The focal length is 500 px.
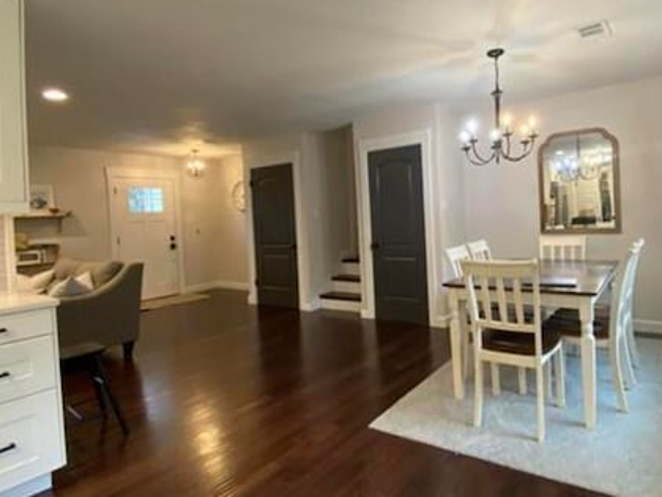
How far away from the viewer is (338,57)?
3.49 metres

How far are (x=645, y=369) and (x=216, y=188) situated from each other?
6941 mm

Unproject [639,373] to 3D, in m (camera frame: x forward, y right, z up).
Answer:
(3.29, 2.14, -0.86)

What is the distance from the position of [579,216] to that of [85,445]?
4209 mm

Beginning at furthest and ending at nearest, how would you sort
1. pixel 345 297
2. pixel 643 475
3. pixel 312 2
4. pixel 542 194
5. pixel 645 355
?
pixel 345 297, pixel 542 194, pixel 645 355, pixel 312 2, pixel 643 475

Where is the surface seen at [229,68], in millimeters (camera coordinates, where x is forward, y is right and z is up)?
(3724, -732, 1330)

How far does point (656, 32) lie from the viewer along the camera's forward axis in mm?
2992

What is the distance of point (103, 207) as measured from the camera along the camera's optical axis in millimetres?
7465

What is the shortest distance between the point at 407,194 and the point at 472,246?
1511 mm

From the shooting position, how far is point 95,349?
3.26 meters

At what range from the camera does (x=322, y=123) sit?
5.88 metres

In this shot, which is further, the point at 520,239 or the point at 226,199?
the point at 226,199

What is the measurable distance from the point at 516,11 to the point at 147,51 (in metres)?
2.35

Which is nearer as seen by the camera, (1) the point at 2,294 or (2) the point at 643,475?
(2) the point at 643,475

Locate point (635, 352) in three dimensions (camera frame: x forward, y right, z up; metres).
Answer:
(3.55, 2.29, -0.78)

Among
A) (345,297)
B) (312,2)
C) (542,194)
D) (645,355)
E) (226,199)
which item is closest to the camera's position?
(312,2)

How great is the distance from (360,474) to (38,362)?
1589mm

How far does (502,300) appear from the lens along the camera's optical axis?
8.84ft

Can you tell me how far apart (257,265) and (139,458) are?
443 centimetres

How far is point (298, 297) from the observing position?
6635mm

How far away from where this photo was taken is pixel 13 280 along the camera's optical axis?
2.78 meters

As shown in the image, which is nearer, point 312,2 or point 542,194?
point 312,2

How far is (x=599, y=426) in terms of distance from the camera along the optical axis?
263 centimetres
